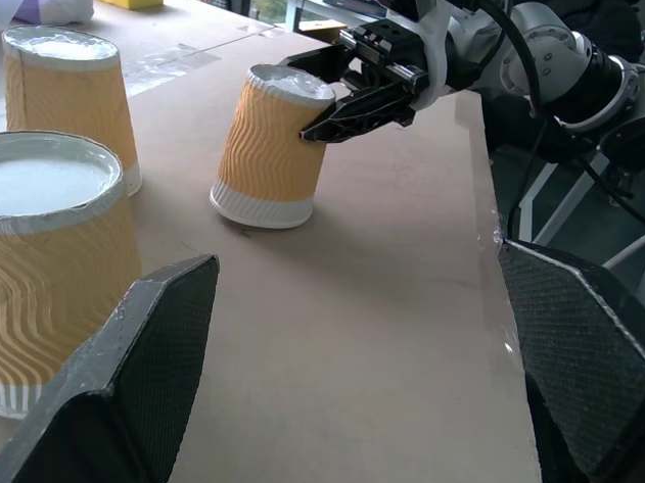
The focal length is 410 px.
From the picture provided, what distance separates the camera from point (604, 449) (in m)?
0.063

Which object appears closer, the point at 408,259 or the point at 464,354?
the point at 464,354

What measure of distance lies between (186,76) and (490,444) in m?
0.448

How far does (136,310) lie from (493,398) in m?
0.187

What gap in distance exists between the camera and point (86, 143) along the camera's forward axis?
0.486 feet

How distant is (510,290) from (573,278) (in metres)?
0.021

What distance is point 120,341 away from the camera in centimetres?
6.2

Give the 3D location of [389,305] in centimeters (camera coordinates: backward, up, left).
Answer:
(-23.4, -3.8, -3.9)

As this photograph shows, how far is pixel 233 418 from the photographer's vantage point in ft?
0.529

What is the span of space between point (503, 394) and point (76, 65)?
27.3cm

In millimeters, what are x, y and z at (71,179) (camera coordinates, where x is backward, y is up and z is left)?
(-134, 21, 84)

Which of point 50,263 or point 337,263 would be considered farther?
point 337,263

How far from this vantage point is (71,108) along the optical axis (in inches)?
8.23

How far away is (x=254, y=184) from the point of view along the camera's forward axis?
0.243 metres

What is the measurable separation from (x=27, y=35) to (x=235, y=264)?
0.536ft

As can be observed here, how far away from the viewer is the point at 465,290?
0.261 m

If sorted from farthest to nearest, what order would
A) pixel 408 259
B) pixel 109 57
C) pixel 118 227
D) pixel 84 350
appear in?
pixel 408 259 → pixel 109 57 → pixel 118 227 → pixel 84 350

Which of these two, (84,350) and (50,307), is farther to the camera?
(50,307)

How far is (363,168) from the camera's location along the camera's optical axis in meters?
0.367

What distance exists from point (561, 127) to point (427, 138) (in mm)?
157

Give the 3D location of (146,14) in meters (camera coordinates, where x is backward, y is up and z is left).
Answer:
(-0.590, 0.338, 0.261)

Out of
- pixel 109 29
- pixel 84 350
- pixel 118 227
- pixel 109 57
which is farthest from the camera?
pixel 109 29

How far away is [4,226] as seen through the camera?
0.365ft
